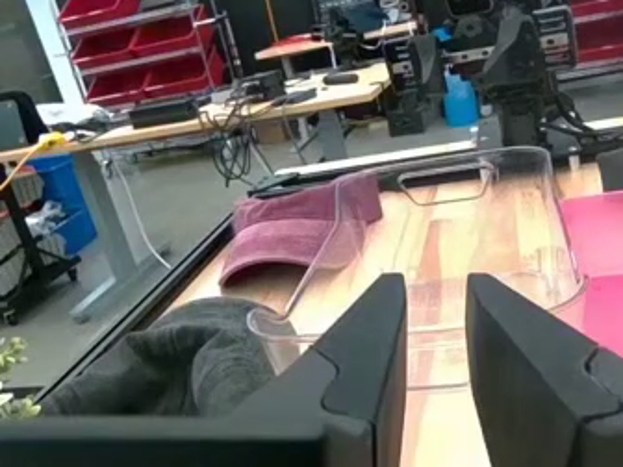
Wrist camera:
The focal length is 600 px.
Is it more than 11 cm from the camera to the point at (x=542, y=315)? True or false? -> False
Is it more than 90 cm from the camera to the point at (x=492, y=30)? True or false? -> False
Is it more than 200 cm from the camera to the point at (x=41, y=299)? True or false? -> True
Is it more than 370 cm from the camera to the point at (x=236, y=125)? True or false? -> False
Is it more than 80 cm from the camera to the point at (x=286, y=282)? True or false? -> False
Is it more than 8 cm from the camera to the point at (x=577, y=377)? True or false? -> False
